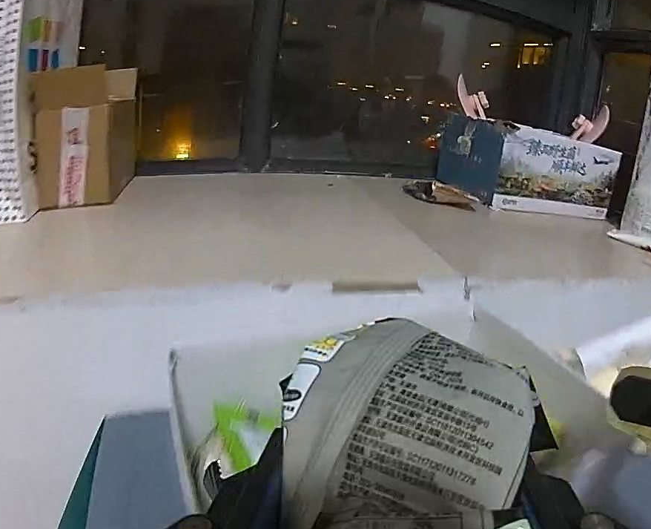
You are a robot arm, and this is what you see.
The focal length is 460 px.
[request] Can you tell if point (520, 528) is more than 40 millimetres away from the camera?
[reply] Yes.
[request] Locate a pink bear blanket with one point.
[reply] Not found.
[request] Locate a grey snack bag with one point.
[reply] (405, 435)
